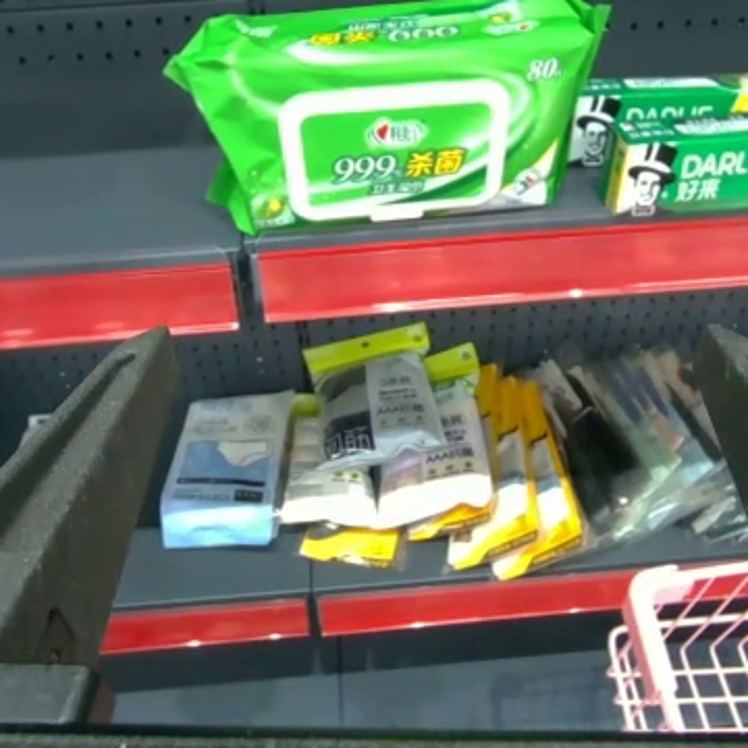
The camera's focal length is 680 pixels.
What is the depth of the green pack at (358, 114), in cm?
33.6
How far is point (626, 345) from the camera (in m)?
0.811
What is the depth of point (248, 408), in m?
0.779
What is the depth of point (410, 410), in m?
0.706
